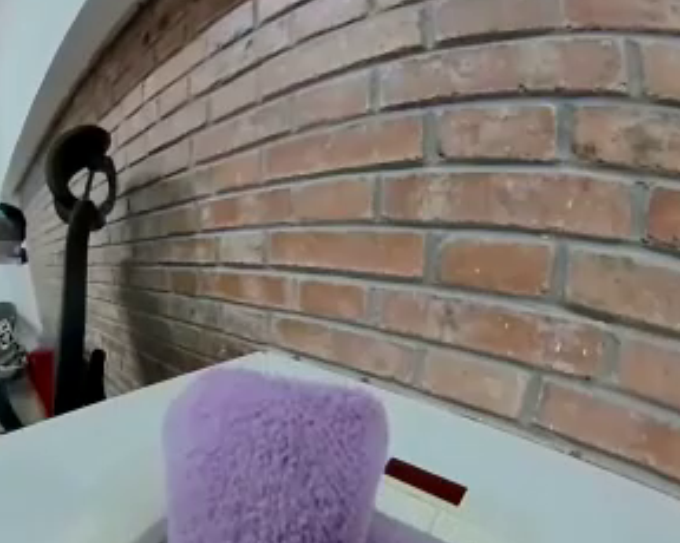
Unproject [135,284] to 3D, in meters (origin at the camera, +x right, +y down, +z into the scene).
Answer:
(-0.518, 0.008, 0.839)

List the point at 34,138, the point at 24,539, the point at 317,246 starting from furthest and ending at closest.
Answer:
the point at 34,138 → the point at 317,246 → the point at 24,539

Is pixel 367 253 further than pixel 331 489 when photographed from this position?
Yes

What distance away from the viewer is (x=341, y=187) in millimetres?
444

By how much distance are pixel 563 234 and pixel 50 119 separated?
155.0 centimetres

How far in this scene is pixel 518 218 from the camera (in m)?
0.331

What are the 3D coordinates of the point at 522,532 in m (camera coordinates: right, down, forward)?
(0.139, 0.166, 0.198)

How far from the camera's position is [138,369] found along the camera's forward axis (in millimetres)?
903

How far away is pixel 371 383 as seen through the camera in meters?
0.427

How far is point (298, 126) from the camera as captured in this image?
1.559 ft

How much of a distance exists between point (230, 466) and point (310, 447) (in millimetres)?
14

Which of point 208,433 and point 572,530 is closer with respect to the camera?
point 208,433

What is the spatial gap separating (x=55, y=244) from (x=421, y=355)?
1.762m

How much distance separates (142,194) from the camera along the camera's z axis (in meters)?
0.760

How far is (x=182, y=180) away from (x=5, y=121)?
172.8cm

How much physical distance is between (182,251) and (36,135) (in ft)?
3.891

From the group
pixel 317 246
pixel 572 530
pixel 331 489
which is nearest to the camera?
pixel 331 489

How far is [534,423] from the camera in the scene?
0.317 m

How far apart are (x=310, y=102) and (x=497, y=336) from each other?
13.56 inches

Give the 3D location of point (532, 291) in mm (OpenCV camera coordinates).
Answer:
(174, 10, 325)

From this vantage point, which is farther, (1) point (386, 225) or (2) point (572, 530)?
(1) point (386, 225)

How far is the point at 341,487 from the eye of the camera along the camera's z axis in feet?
0.176

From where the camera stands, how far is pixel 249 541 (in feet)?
0.148
